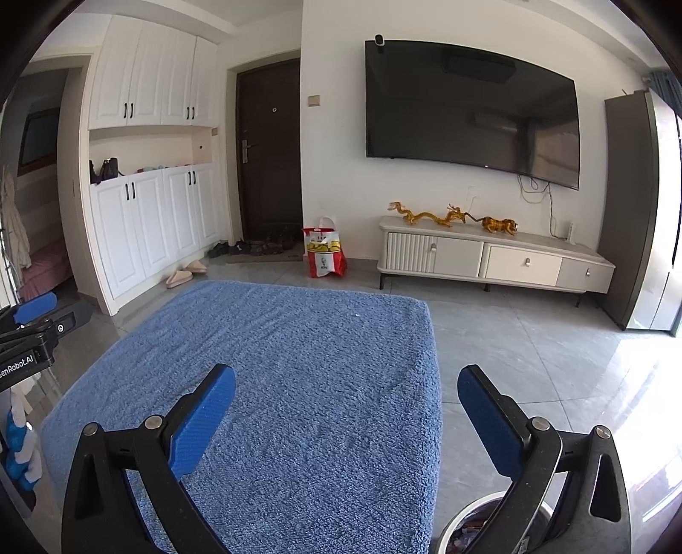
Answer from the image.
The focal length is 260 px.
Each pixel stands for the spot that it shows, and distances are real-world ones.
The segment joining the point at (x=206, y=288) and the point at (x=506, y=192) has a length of 71.0 inches.
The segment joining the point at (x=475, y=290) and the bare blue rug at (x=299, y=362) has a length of 61.8 inches.
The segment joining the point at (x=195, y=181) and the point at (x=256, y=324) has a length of 92.0 inches.
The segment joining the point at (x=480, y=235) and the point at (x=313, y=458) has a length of 59.0 inches.
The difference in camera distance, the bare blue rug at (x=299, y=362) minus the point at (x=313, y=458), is 5.7 inches.
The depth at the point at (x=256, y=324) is 18.5 inches.
